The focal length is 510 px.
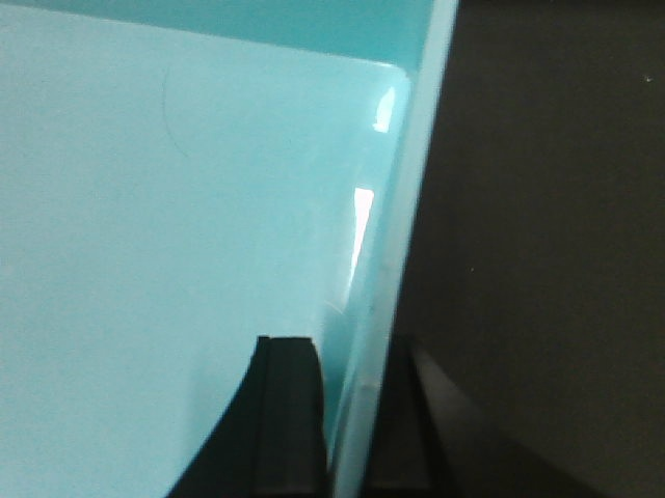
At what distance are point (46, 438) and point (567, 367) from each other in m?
0.383

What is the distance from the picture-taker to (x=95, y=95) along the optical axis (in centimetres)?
20.0

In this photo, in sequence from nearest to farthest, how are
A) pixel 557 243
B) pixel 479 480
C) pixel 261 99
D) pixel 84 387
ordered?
pixel 479 480 < pixel 84 387 < pixel 261 99 < pixel 557 243

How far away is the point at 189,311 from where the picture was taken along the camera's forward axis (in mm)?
172

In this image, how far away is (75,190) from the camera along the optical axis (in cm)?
18.9

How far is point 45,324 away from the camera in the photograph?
6.83 inches

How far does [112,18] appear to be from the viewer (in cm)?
21.2

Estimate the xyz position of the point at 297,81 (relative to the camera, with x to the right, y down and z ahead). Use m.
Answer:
(-0.013, -0.058, 0.194)

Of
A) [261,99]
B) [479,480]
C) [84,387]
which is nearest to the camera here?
[479,480]

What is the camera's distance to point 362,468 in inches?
3.23

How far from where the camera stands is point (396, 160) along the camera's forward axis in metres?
0.187

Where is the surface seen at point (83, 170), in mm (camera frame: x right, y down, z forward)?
(-92, -23, 191)

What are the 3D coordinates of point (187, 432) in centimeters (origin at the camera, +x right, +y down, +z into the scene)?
(-4.8, 6.6, 17.2)

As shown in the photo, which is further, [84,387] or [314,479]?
[84,387]

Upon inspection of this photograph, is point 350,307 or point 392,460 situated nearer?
point 392,460

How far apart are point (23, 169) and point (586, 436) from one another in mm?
418

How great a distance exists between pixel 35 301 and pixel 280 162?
0.096m

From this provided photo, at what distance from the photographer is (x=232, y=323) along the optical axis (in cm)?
17.0

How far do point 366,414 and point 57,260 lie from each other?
13.6cm

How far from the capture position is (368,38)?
7.34 inches

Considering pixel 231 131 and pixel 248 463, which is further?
pixel 231 131

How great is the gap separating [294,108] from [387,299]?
0.104 meters

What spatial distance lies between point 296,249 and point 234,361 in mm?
43
